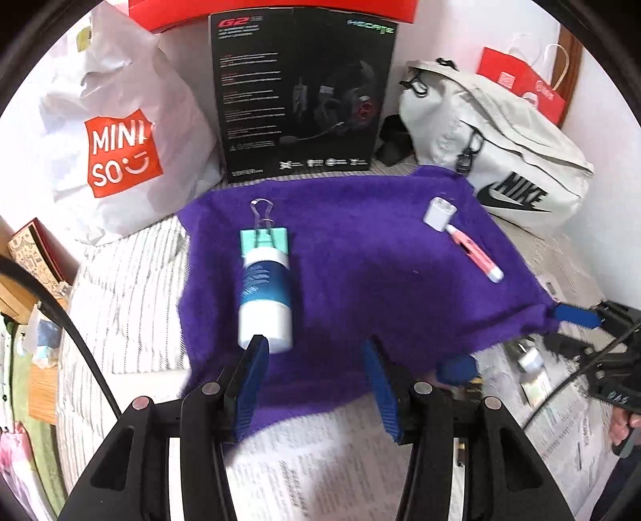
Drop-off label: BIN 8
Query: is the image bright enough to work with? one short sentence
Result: Yes, the scene is brightly lit and easy to see.
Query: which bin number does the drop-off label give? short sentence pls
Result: The label says bin 8.
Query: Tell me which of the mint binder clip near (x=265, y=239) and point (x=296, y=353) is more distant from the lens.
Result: The mint binder clip near (x=265, y=239).
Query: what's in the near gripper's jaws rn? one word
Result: Nothing
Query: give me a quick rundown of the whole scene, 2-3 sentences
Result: A purple cloth is spread out in the middle, with a white and blue bottle, a mint binder clip and a pink-and-white stick on it. Behind it are a white MINISO bag, a black headset box and a white Nike bag. Open black gripper fingers with blue pads come in from the bottom, and another gripper with a hand near it is at the right edge.
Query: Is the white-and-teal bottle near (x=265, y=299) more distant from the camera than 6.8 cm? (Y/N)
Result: Y.
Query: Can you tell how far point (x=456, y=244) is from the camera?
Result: 25.4 cm.
